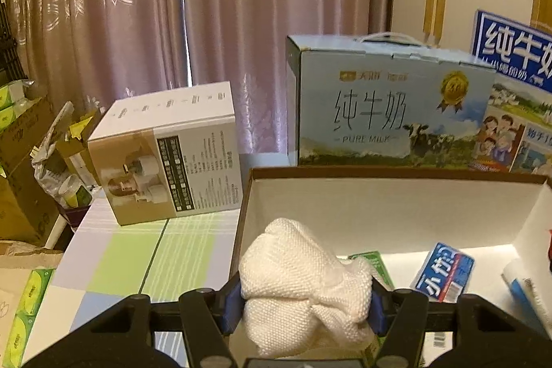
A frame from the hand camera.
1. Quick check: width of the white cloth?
about 5.6cm
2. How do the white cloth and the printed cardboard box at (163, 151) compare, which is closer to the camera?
the white cloth
